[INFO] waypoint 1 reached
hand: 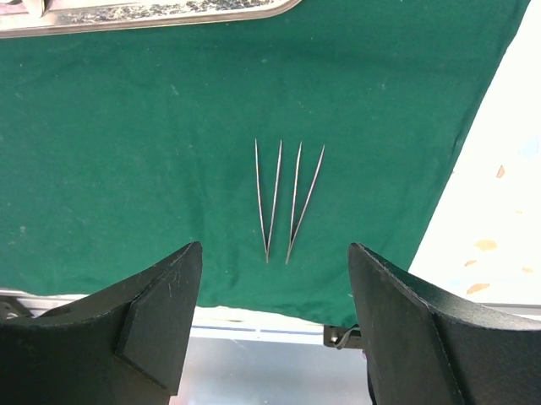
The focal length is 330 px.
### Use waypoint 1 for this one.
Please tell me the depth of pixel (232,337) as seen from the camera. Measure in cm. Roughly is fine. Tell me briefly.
Roughly 45 centimeters from the viewpoint.

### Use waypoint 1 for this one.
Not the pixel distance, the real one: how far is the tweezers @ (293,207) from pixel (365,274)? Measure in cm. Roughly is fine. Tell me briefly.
I'd say 15 centimeters.

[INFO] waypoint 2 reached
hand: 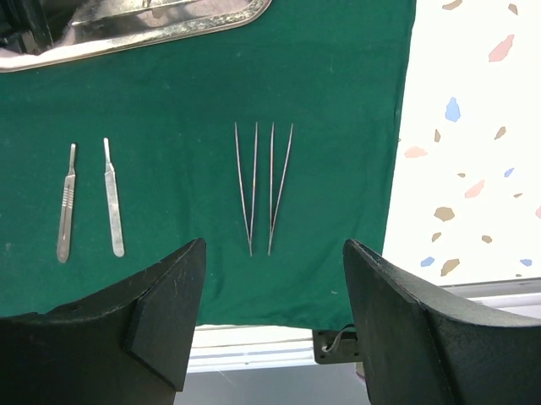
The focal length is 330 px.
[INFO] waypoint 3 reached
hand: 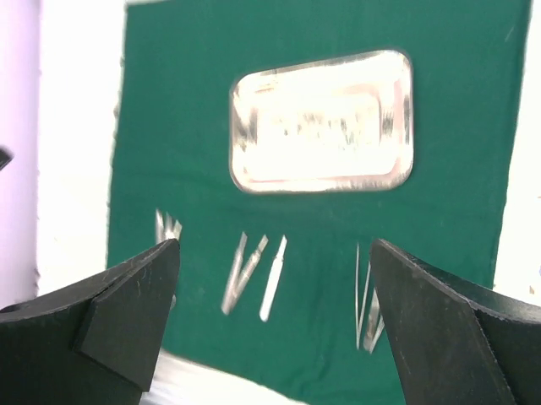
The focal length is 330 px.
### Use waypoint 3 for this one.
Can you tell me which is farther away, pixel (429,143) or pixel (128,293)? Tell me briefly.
Probably pixel (429,143).

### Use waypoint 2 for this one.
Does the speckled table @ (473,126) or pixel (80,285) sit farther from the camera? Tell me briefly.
It would be pixel (80,285).

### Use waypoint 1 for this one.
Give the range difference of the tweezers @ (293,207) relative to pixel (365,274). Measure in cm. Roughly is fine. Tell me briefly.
About 15 centimeters further away.

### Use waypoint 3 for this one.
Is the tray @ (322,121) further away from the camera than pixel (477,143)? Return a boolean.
True

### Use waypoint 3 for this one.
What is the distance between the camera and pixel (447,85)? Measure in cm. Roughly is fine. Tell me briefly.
The camera is 38 centimeters from pixel (447,85).

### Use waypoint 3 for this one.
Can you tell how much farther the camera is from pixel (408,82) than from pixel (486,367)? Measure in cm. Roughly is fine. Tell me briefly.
That's about 33 centimeters.

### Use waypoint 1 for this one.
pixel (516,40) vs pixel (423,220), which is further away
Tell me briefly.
Pixel (423,220) is further away.

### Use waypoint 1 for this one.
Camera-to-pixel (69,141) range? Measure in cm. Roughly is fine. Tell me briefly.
Looks like 25 centimeters.

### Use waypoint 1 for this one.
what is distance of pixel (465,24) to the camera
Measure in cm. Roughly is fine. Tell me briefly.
Close to 17 centimeters.

